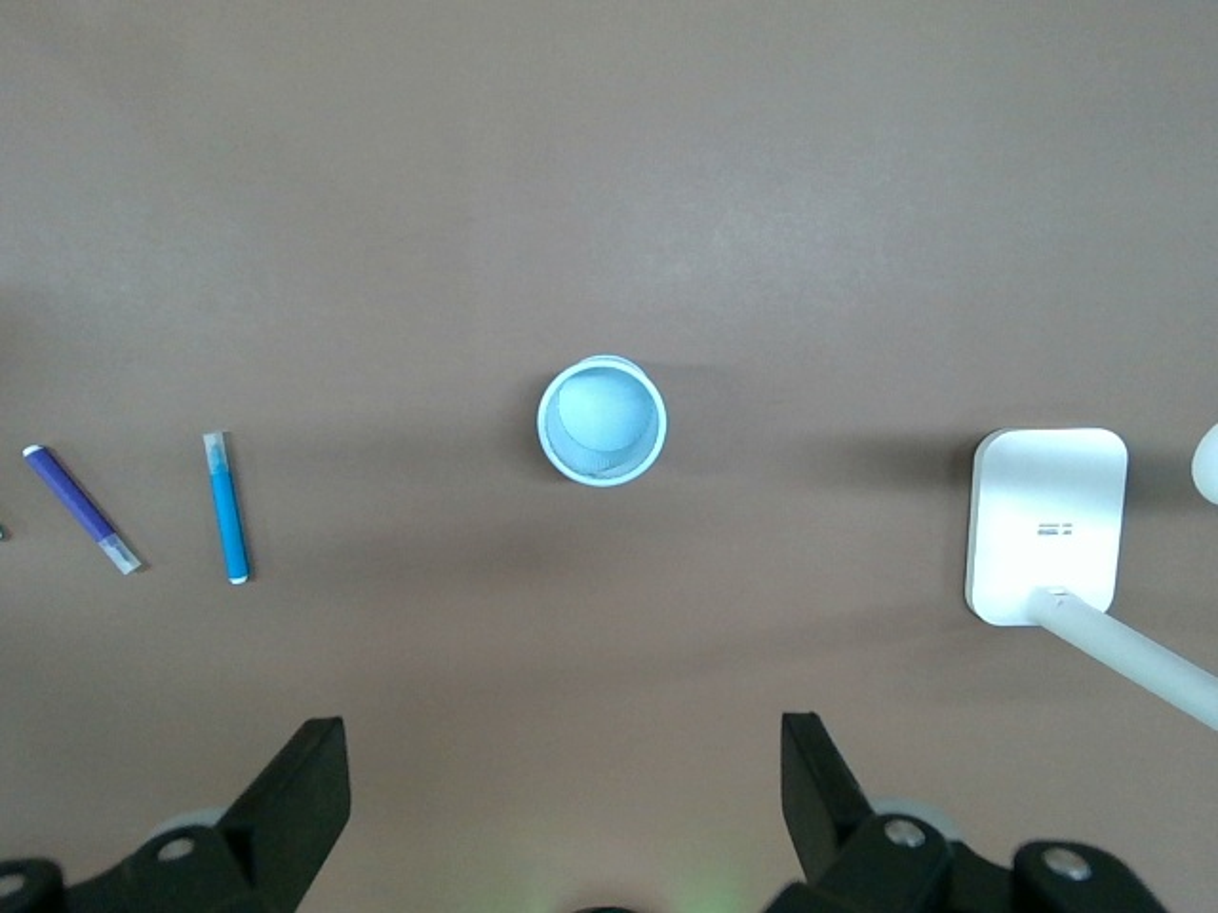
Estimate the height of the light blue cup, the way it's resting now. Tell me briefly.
It's 7cm tall.
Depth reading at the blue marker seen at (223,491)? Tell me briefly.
61cm.
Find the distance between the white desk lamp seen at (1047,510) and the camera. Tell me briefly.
60cm.
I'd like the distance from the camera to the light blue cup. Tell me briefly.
Somewhere near 60cm.
